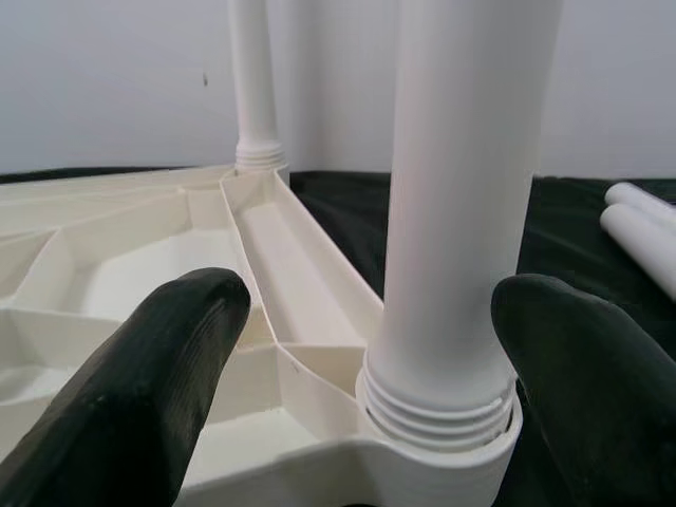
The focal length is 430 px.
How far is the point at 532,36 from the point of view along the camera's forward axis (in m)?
0.09

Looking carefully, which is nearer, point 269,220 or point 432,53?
point 432,53

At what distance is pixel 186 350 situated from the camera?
0.07 meters

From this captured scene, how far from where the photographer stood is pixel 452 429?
0.12 metres

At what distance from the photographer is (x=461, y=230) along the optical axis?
4.09 inches

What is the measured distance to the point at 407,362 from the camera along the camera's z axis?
0.410 ft

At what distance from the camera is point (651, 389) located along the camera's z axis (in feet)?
0.19

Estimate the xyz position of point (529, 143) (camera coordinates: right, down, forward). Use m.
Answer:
(0.045, -0.025, 0.100)

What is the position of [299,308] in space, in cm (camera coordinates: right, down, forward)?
(-2.3, 3.7, 26.1)

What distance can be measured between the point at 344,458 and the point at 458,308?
5.7 cm

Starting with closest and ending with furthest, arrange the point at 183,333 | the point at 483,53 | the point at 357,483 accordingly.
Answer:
the point at 183,333, the point at 483,53, the point at 357,483

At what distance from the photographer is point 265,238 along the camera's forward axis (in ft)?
1.19

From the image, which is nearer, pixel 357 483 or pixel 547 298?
pixel 547 298

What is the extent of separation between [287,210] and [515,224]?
0.961ft

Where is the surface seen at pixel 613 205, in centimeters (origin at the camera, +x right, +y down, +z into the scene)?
(23.8, -3.7, 36.5)

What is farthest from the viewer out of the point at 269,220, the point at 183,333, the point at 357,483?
the point at 269,220

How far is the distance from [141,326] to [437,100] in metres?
0.08

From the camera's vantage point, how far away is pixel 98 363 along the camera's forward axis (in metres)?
0.06

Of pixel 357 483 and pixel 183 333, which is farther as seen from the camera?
pixel 357 483

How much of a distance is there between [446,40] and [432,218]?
40 mm

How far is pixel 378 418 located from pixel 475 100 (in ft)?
0.31

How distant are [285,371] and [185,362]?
105mm

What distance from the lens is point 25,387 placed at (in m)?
0.19
